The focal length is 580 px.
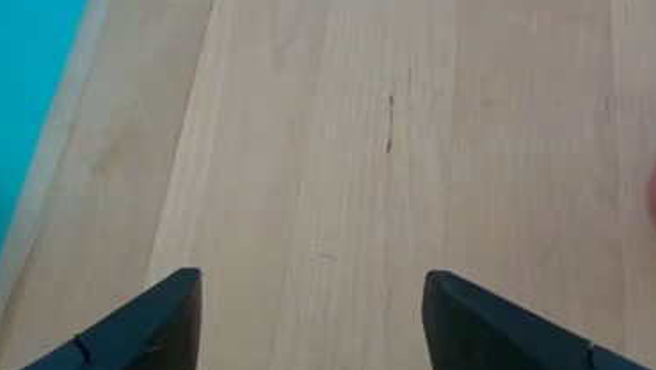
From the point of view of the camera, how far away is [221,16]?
0.731 ft

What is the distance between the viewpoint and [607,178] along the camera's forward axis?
0.578ft

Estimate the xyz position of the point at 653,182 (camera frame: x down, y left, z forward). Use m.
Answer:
(-0.001, -0.090, 0.172)

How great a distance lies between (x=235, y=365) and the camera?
17.0 centimetres

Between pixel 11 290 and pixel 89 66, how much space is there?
9.3cm

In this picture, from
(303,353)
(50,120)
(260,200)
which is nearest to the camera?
(303,353)

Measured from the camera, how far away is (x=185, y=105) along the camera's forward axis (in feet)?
0.686

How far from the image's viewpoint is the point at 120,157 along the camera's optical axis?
0.672 feet

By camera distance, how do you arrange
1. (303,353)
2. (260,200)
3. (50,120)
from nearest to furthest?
(303,353) < (260,200) < (50,120)

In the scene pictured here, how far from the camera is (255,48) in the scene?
0.215 metres

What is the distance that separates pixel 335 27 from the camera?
21.2cm

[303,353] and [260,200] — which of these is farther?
[260,200]

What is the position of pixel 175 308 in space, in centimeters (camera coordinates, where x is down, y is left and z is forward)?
(1.8, 2.3, 8.3)

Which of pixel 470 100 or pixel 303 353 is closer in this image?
pixel 303 353

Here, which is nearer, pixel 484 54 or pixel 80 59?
pixel 484 54

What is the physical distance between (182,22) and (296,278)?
0.380 ft

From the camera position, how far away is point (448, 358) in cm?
9.7

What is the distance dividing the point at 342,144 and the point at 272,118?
0.089 ft

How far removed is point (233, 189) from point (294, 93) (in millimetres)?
41

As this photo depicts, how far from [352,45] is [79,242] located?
0.120m

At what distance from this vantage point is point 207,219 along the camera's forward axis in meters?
0.190

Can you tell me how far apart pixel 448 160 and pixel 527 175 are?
2.3 centimetres

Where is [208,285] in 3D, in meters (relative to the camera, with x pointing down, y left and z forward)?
(0.032, 0.038, 0.181)
